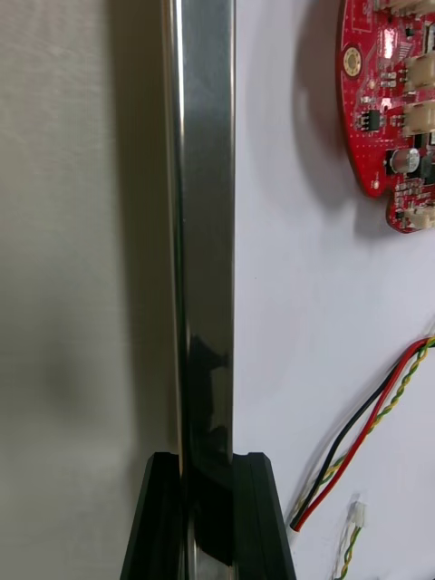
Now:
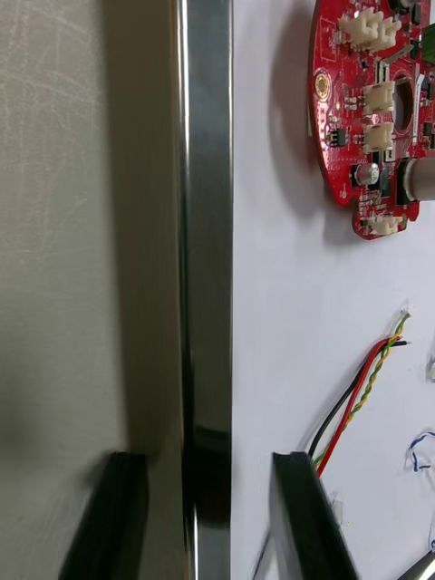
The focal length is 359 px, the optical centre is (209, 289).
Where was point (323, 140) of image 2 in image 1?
moved
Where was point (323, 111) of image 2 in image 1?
moved
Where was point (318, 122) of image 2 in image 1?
moved
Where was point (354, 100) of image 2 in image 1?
moved
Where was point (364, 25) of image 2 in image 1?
out of view
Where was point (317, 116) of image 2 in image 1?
moved
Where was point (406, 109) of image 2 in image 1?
out of view
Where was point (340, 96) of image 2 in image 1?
moved
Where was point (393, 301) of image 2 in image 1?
out of view
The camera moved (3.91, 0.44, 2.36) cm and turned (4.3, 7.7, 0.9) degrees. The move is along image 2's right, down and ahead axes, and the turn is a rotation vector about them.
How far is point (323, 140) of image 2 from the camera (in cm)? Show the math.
In image 1: it moved, so can't triangulate
Depth by eye ≈ 10.4 cm
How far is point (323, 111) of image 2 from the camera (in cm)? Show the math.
In image 1: it moved, so can't triangulate
Depth by eye ≈ 10.2 cm
